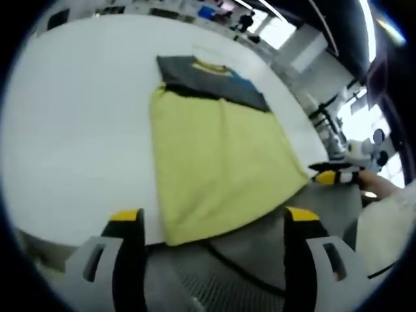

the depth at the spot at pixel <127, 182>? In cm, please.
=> About 13.2 cm
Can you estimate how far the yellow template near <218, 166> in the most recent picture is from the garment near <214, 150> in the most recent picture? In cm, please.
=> About 2.7 cm
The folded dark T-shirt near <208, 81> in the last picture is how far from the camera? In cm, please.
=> About 29.6 cm
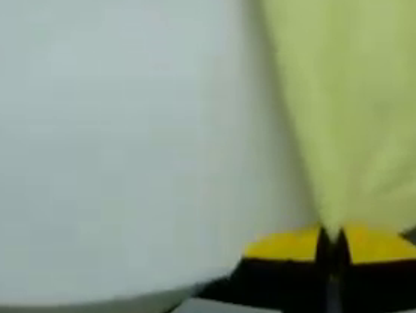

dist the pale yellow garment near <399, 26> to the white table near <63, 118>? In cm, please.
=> About 18.0 cm
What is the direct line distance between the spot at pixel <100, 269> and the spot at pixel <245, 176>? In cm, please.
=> About 7.5 cm
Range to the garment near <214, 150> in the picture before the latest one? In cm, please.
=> About 21.5 cm
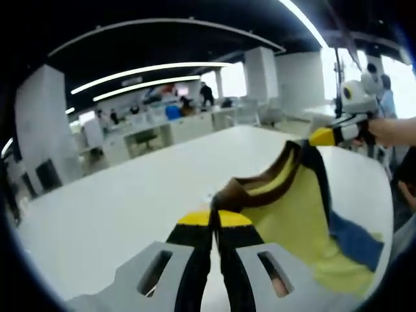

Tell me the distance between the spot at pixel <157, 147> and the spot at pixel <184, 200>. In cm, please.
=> About 296.5 cm
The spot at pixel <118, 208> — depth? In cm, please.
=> About 36.7 cm
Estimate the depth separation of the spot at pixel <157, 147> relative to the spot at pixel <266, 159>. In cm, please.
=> About 250.8 cm
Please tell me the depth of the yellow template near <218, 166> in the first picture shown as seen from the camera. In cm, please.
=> About 20.2 cm
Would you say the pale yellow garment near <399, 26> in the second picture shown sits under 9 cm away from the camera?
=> No
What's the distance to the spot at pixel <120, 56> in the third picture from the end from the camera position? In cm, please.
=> About 21.5 cm
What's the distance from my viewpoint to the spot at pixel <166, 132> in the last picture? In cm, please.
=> About 242.7 cm
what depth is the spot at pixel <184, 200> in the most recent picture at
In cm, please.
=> About 40.2 cm
